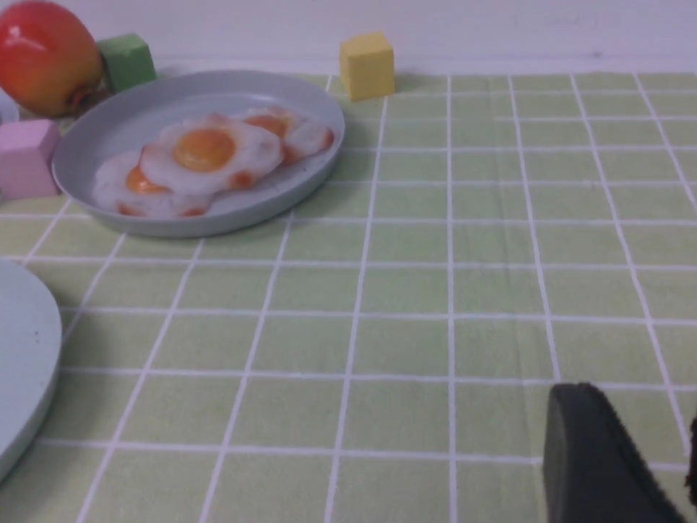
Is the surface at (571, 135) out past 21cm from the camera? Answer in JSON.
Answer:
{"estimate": true}
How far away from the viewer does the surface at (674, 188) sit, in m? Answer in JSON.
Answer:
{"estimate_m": 0.389}
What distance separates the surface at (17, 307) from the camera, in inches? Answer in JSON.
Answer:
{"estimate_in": 13.5}
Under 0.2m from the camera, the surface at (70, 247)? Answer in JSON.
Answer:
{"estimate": false}
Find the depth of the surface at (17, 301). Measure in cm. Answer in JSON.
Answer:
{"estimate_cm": 34.4}
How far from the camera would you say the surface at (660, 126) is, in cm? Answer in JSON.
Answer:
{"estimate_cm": 44.6}
